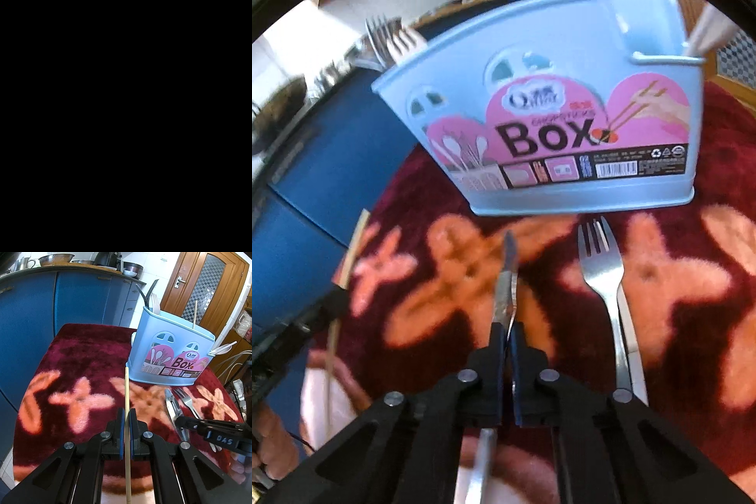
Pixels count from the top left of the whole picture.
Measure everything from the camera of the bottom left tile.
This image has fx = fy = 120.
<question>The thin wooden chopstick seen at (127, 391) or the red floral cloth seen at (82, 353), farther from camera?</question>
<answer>red floral cloth</answer>
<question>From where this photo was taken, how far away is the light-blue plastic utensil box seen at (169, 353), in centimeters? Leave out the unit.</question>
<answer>19.8</answer>
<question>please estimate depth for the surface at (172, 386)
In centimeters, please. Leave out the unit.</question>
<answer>26.6</answer>
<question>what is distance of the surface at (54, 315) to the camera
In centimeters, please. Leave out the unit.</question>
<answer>43.6</answer>
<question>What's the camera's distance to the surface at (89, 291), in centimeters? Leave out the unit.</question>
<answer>53.7</answer>
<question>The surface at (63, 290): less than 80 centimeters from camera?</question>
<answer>yep</answer>
